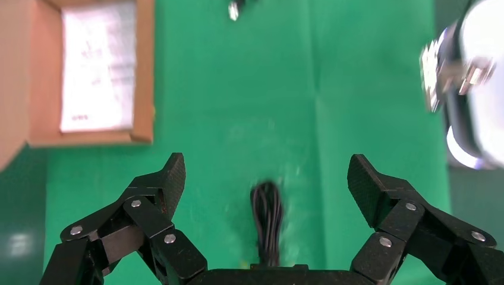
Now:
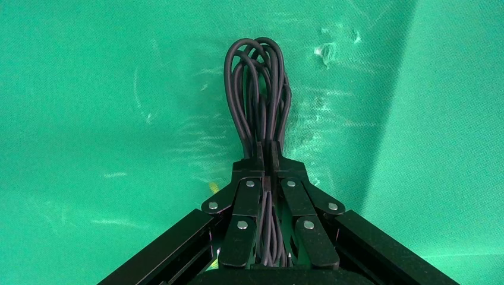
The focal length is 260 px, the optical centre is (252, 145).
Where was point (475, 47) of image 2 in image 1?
[364, 149]
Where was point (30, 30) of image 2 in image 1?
hidden
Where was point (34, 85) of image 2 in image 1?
hidden
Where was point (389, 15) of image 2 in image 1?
[315, 143]
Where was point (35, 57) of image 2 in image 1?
hidden
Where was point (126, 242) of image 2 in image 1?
out of view
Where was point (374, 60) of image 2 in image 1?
[315, 166]
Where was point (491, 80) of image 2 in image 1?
[380, 164]
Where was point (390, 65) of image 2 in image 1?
[324, 167]
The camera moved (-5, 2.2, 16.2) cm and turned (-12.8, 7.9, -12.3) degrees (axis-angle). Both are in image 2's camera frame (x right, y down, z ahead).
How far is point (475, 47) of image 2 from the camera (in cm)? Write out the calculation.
Same point in image 1: (364, 149)
Lens distortion: small
Corrected for the turn = (364, 149) rotated by (12.8, -7.9, 12.3) degrees = (328, 111)
Shift in x = 328 − 475 = -147 px
Pixels from centre = 328 − 252 = 76 px
Depth = (focal length × move right − pixels from centre × move ahead) / shift = (260 × (-5) − 76 × 16.2) / (-147) = (-1300 − 1231.2) / (-147) = -2531.2 / (-147) = 17.2 cm
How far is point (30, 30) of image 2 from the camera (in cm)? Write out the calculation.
Same point in image 1: hidden, so can't triangulate
Depth ≈ 19.2 cm
